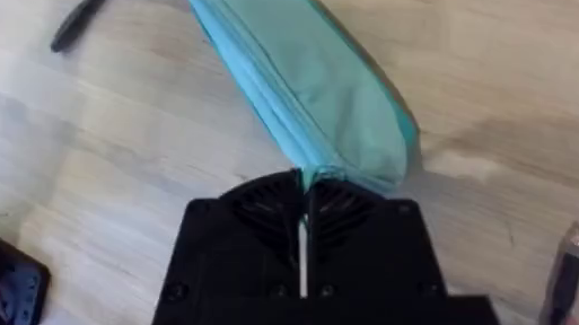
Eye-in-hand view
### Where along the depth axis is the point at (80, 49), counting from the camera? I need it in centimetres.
41

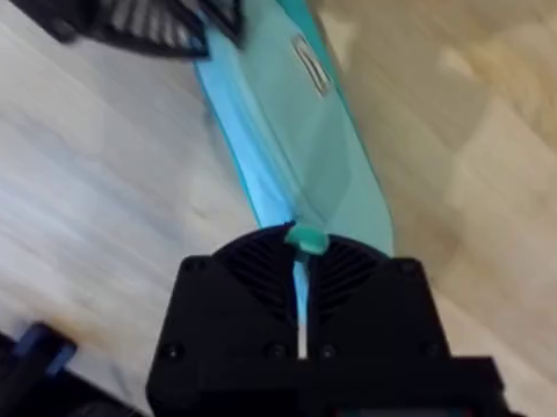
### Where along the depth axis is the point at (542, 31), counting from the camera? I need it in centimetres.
26

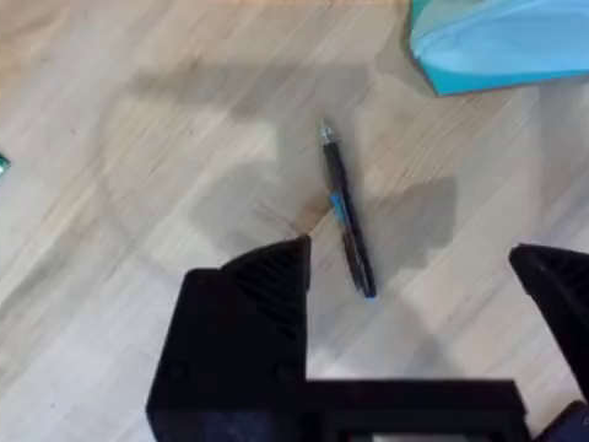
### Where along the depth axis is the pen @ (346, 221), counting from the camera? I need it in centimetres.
34

